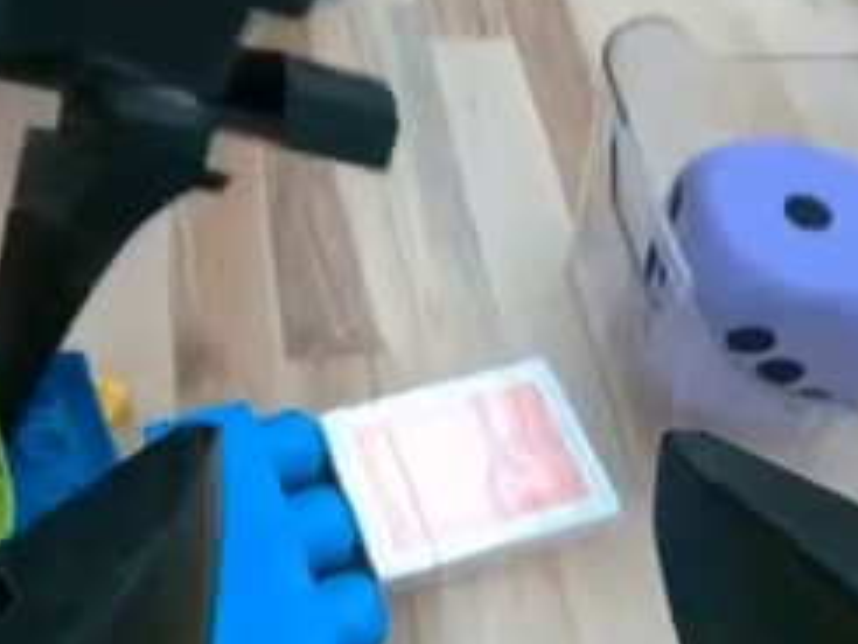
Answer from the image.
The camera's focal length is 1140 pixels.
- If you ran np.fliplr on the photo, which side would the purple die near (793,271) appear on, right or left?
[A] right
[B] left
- B
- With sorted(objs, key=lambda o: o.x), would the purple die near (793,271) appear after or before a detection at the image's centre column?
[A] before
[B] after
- B
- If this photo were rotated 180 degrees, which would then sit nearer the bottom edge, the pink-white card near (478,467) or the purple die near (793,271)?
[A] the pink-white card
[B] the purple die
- B
